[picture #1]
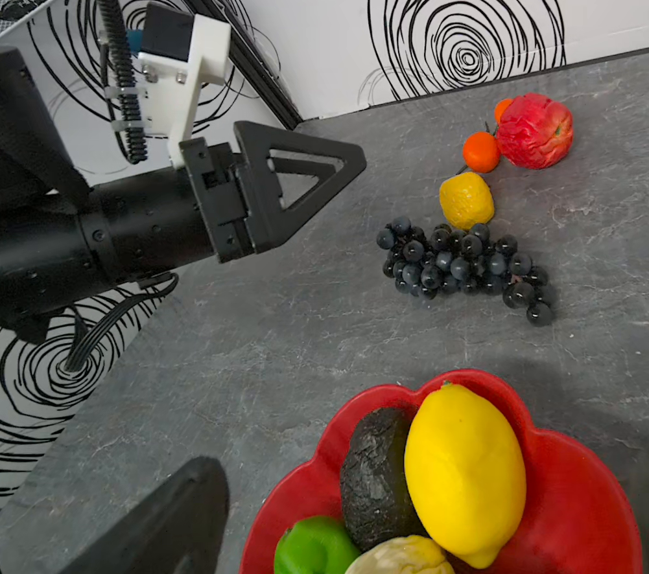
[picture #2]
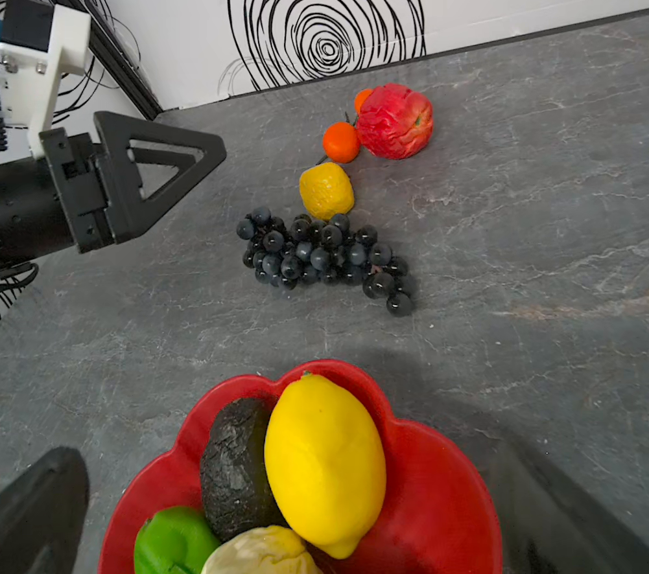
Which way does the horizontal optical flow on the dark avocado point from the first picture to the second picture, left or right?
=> Left.
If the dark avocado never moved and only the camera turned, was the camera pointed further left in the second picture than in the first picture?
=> No.
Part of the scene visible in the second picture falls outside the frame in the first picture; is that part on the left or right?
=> Right.
